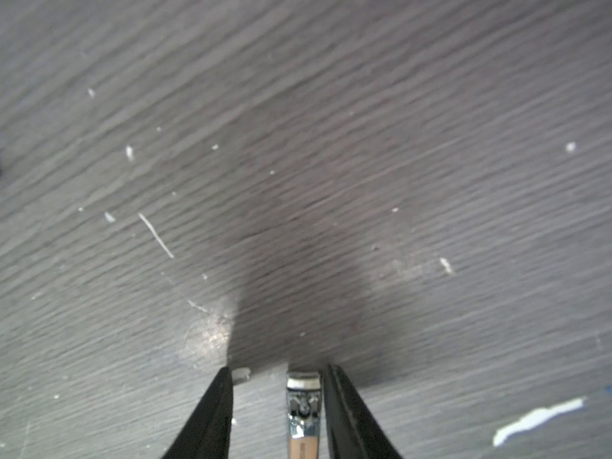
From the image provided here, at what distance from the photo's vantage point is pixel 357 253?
8.3 cm

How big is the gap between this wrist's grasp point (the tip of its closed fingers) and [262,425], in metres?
0.03

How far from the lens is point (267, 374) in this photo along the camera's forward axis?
0.316 ft

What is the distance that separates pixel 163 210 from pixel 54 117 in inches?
1.52

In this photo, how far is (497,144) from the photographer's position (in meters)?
0.07

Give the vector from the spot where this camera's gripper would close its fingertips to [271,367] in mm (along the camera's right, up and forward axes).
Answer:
(-7, 3, 1)

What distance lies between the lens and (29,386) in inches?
3.90

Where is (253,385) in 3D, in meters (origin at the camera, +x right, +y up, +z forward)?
(-0.020, -0.056, 0.098)

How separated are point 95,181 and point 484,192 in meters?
0.12

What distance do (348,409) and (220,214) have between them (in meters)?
0.07

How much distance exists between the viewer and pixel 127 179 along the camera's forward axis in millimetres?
76

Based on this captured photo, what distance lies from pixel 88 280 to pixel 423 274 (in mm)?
114

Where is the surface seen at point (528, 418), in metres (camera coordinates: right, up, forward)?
(0.082, -0.066, 0.101)

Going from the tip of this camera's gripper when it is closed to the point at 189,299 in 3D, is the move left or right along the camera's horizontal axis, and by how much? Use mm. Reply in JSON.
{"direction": "left", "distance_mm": 35}

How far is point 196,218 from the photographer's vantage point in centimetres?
7.9

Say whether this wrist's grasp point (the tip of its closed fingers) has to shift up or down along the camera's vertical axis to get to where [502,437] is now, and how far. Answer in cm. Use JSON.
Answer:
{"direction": "down", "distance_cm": 2.4}

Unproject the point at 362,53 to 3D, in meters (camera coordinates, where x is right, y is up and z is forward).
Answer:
(0.014, 0.042, 0.068)

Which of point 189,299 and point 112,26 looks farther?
point 189,299

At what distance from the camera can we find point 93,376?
0.10 metres

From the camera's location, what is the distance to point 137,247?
8.2 centimetres

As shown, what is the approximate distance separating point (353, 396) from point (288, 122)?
0.08 meters

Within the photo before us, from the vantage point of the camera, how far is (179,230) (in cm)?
8.0

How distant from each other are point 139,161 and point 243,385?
72mm
